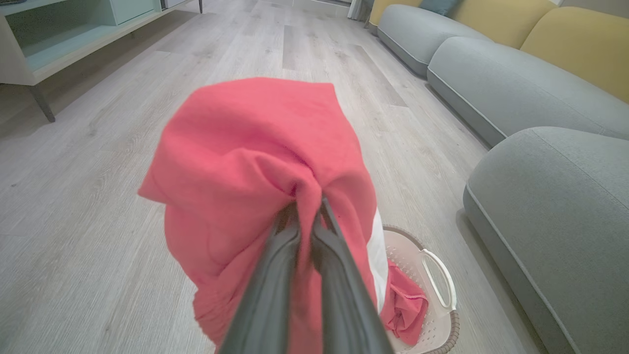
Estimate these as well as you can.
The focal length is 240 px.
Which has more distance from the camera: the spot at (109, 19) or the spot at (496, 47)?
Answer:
the spot at (496, 47)
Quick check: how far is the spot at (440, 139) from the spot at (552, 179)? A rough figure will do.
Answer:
71 cm
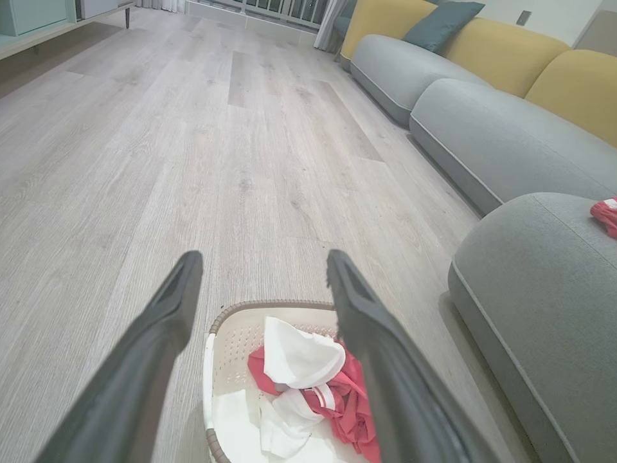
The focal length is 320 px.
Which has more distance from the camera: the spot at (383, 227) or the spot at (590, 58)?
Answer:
the spot at (590, 58)
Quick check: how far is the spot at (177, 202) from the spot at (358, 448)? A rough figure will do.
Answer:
70 cm
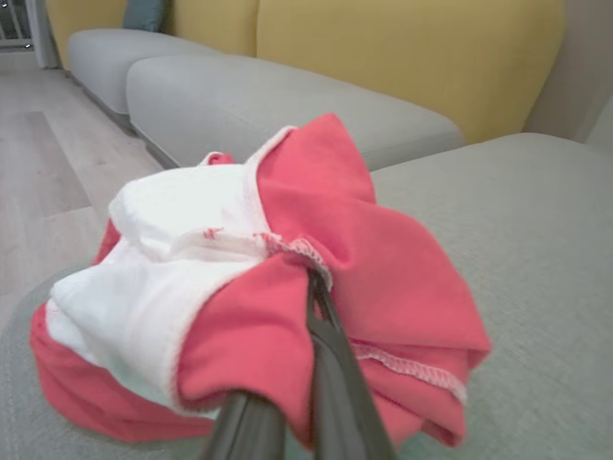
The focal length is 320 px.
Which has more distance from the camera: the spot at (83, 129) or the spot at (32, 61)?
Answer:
the spot at (32, 61)
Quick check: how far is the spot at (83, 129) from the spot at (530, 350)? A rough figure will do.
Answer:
192 cm
